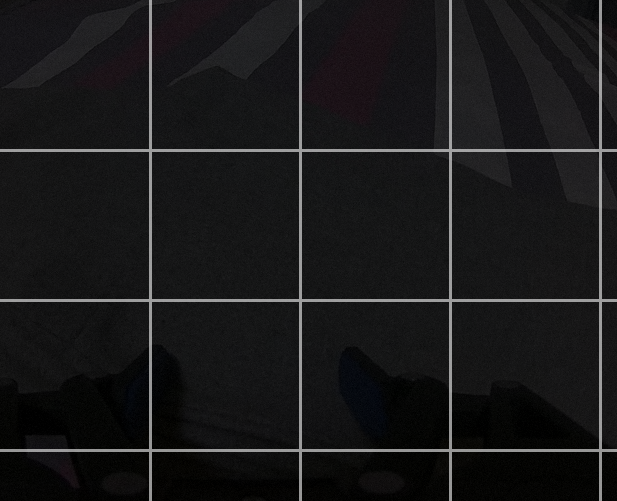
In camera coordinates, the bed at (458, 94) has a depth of 35.1 centimetres.
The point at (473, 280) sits 19.7 centimetres from the camera.
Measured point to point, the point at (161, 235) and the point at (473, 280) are 14.6 centimetres apart.
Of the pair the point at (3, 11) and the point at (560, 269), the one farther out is the point at (3, 11).
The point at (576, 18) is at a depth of 83.6 centimetres.
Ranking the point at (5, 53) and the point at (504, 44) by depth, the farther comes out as the point at (504, 44).
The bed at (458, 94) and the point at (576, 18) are 85.8 centimetres apart.
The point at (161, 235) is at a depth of 19.5 centimetres.
